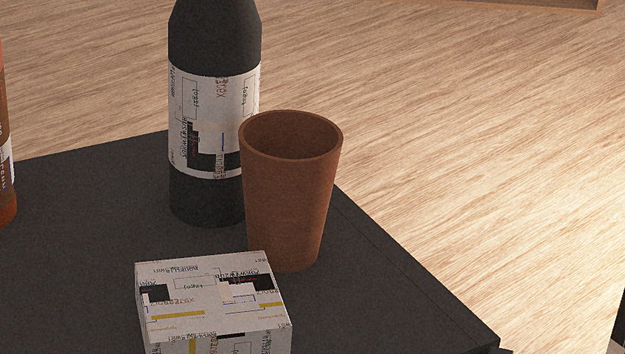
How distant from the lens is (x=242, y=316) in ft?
1.934

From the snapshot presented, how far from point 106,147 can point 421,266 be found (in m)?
0.265

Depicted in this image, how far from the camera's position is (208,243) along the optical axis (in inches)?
27.38

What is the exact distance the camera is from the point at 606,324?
1.439 metres

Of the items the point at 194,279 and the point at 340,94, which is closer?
the point at 194,279

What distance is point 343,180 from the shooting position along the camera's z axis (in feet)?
5.627

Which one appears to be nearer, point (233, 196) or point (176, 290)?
point (176, 290)

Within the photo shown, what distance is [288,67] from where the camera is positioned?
2064mm

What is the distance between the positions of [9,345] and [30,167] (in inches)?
7.73

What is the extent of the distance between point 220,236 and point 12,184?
14.4 cm

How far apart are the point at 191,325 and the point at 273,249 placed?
3.92 inches

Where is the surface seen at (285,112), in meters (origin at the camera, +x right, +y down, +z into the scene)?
(-0.017, -0.042, 0.671)

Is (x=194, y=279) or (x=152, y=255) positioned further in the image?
(x=152, y=255)

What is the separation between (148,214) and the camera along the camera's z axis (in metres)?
0.719

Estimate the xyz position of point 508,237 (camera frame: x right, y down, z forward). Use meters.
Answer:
(0.304, 0.094, 1.605)

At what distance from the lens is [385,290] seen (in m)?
0.664

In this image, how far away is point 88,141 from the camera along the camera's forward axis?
69.52 inches
